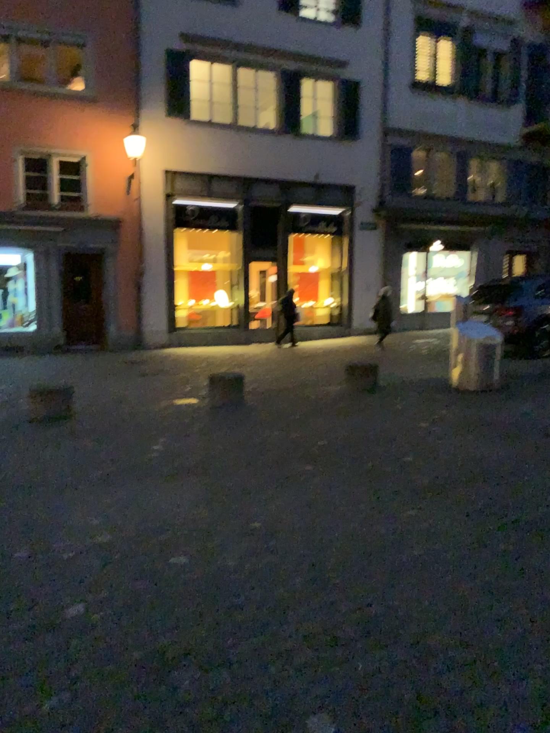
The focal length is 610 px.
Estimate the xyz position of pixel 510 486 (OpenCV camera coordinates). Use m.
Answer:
(1.62, 0.88, 4.16)

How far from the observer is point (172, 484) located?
4457 millimetres

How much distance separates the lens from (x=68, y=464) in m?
4.98

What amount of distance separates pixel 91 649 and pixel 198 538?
3.71 feet

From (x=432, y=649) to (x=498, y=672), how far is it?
0.78 ft

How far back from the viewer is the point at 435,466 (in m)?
4.76

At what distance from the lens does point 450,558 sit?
10.0ft

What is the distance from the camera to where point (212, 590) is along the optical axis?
9.08 ft

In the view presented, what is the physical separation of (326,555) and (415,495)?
3.92 feet

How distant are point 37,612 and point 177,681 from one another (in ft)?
2.81

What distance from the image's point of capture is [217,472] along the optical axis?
4730mm

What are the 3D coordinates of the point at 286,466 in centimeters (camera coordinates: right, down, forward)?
(10, 87, 485)

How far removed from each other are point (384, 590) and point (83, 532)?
1794mm

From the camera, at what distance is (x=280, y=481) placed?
14.7 feet

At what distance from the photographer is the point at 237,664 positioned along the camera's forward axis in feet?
7.14

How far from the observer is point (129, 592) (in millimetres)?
2762

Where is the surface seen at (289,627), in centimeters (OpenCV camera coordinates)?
(6, 107, 242)
